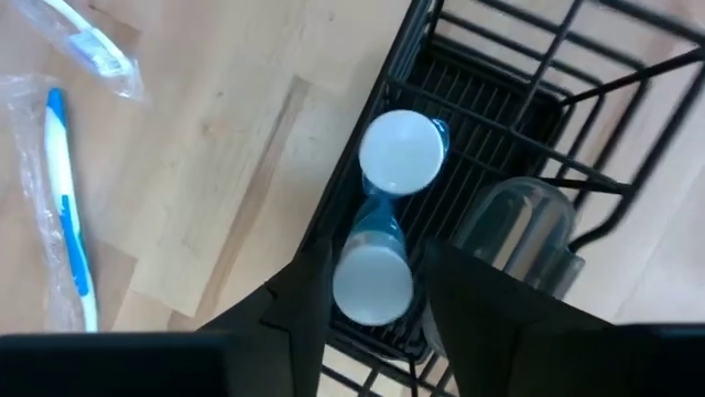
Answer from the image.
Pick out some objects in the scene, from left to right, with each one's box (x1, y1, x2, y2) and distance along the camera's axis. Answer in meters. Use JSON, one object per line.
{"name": "clear plastic wrapper", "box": [0, 75, 85, 332], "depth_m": 0.202}
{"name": "clear plastic wrapper", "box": [11, 0, 144, 100], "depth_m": 0.196}
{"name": "blue and white toothbrush", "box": [44, 88, 98, 332], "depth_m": 0.201}
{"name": "blue and white toothbrush", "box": [44, 0, 135, 77], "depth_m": 0.184}
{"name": "black wire basket", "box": [300, 0, 705, 396], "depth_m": 0.186}

